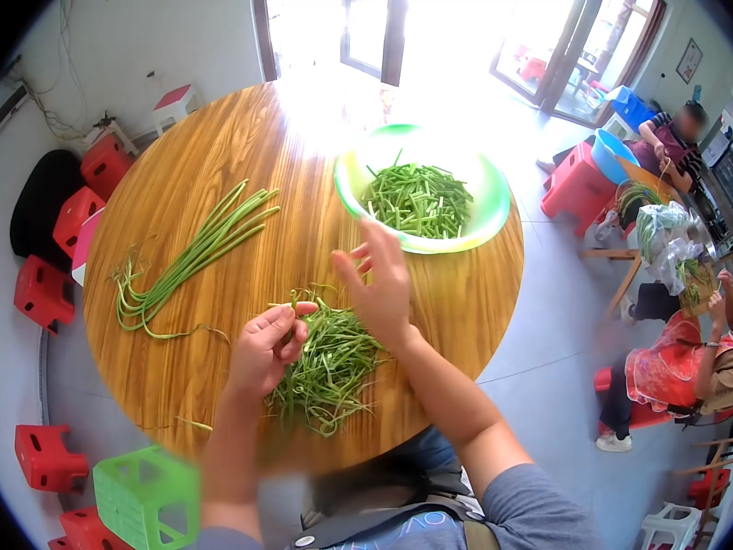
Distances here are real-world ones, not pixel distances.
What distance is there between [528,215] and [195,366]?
5.496 feet

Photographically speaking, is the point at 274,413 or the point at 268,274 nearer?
the point at 274,413

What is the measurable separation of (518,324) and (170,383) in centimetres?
133.8

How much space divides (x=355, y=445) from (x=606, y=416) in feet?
4.482

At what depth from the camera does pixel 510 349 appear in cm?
114.1

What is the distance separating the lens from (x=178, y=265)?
1.462 feet

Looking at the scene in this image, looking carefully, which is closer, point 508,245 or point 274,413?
point 274,413

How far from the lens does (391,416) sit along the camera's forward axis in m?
0.358

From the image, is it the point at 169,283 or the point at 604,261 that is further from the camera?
the point at 604,261

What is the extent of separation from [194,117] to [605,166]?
1791 millimetres

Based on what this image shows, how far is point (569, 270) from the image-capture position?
128.3cm

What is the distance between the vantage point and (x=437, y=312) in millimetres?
429

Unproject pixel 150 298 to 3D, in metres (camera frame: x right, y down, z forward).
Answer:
(-0.401, 0.039, 0.407)

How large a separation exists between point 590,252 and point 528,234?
1.538 ft

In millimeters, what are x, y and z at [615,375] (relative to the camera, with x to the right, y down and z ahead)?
(1101, 439, 813)

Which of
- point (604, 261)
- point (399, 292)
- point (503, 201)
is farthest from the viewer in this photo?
point (604, 261)

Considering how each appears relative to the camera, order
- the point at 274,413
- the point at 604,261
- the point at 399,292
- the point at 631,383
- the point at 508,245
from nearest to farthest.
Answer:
the point at 399,292
the point at 274,413
the point at 508,245
the point at 631,383
the point at 604,261

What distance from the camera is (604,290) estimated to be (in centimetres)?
124.0

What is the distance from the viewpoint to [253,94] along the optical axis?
704mm

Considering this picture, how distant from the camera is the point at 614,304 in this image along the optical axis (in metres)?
1.021

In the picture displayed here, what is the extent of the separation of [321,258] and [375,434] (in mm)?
285

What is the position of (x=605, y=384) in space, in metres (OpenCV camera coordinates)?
(1.155, 0.524, 0.914)

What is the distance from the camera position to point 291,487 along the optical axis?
1.781ft
